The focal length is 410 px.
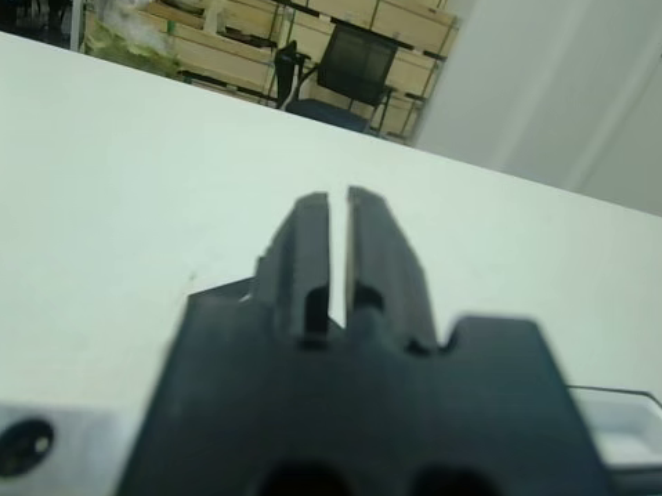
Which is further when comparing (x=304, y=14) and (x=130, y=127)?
(x=304, y=14)

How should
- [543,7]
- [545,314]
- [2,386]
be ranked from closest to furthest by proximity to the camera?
[2,386] → [545,314] → [543,7]

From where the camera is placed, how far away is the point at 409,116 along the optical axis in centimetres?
292.6

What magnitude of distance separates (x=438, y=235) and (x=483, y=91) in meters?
2.638

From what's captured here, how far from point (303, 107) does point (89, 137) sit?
213.5 cm

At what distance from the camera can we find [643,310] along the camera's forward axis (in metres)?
0.402

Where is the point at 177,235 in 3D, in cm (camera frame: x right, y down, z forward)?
(-10.3, -0.8, 27.4)

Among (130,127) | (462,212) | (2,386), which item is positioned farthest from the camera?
(462,212)

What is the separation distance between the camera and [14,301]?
0.621ft

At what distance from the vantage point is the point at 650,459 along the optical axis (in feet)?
0.646

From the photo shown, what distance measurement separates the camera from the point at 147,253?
247 mm

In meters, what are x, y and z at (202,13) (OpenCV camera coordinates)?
(-0.843, -1.542, 2.624)

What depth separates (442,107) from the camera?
2.730 metres

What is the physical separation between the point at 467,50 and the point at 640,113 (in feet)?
3.924

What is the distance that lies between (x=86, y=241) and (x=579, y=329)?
0.363 m

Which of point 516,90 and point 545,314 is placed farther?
point 516,90

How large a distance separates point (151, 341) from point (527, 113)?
10.001 ft

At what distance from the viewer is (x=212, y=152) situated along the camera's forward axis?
1.377 ft

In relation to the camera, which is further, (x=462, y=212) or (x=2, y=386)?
(x=462, y=212)

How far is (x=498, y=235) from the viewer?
0.462 m

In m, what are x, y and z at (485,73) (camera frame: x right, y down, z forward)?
(1.011, -1.139, 2.613)

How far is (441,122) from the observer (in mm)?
2780

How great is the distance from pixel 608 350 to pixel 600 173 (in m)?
3.040
